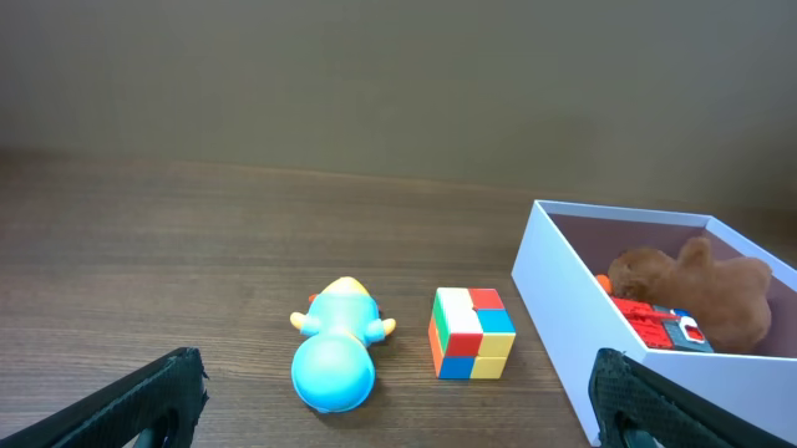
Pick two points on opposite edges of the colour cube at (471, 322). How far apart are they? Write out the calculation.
True span ≈ 6.6 cm
Edge pixels: (471, 289), (471, 377)
Apparent span = 377 - 289 = 88 px
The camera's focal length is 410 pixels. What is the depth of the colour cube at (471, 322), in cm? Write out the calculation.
Distance = focal length * true span / apparent span = 410 * 6.6 / 88 = 30.8 cm
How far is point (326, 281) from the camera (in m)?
0.39
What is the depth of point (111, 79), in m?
0.54
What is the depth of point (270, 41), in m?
0.53
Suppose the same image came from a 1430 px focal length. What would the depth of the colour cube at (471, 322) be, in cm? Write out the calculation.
Distance = focal length * true span / apparent span = 1430 * 6.6 / 88 = 107.2 cm
